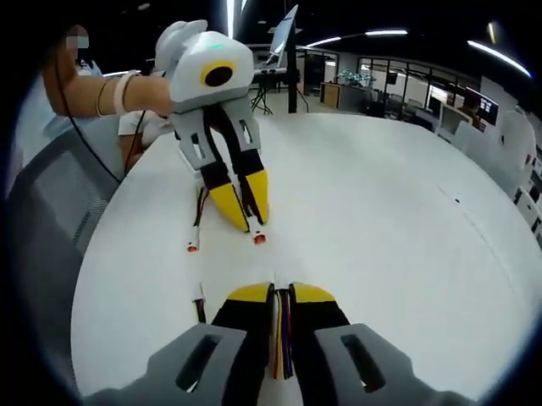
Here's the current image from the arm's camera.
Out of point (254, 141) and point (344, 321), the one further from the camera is point (254, 141).
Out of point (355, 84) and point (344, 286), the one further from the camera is point (355, 84).
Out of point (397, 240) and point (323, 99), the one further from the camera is point (323, 99).
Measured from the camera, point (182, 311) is 10 centimeters away.
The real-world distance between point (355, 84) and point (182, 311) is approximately 546 centimeters.
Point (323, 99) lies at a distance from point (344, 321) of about 516 centimeters.
